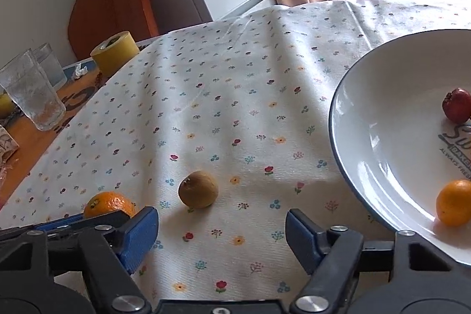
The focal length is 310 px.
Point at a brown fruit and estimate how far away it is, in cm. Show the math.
Location: (198, 191)
Edges: (183, 203), (213, 177)
Apparent size = sqrt((213 - 183)**2 + (203 - 177)**2) = 40 px
Physical size ~ 2.8 cm
Distance = focal length * physical size / apparent size = 310 * 2.8 / 40 = 21.7 cm
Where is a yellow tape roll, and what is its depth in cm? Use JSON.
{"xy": [119, 49], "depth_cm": 49.3}
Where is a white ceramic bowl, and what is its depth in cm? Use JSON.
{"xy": [397, 149], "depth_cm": 18.3}
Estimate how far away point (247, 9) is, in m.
1.058
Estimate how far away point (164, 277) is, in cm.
18.5
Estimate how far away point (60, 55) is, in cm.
117.5
